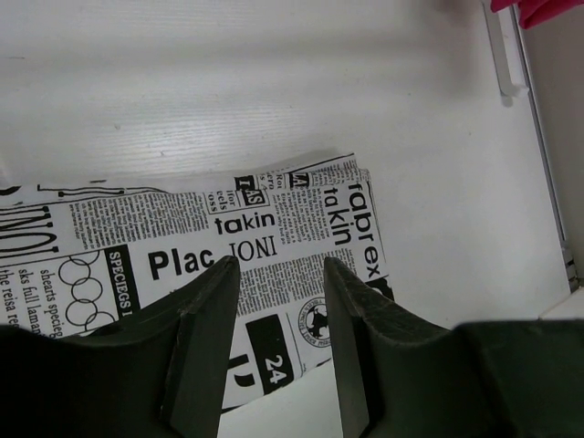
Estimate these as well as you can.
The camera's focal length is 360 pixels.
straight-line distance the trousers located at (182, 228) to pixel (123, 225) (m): 0.044
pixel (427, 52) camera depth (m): 0.491
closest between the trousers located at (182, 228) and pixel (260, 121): trousers located at (182, 228)
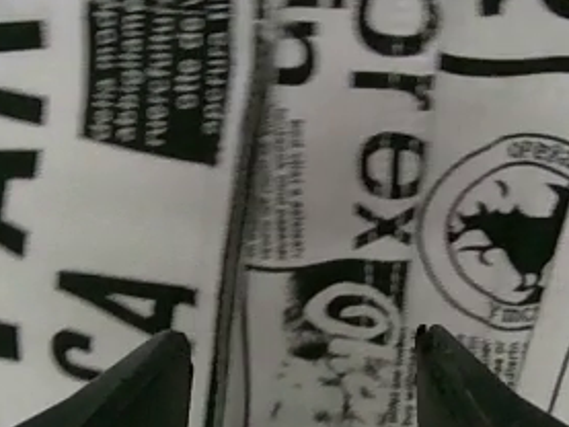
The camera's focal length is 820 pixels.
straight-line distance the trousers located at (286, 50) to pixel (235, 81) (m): 0.014
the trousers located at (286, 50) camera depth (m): 0.180
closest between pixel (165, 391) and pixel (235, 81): pixel (165, 391)
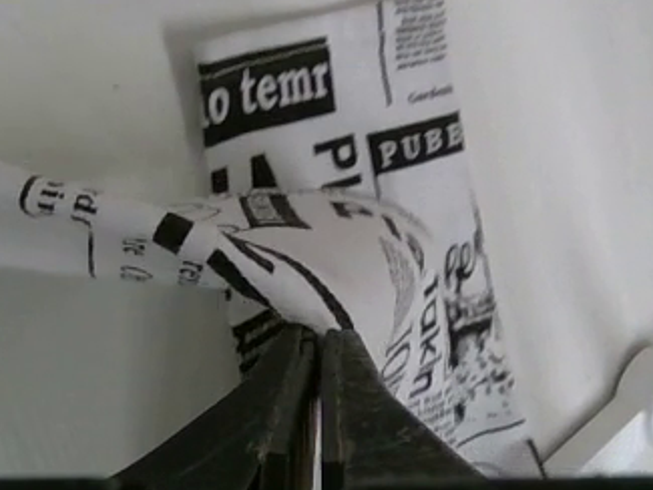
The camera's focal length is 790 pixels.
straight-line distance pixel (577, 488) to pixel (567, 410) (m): 0.429
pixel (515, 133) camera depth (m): 0.389
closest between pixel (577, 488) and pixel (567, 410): pixel (577, 488)
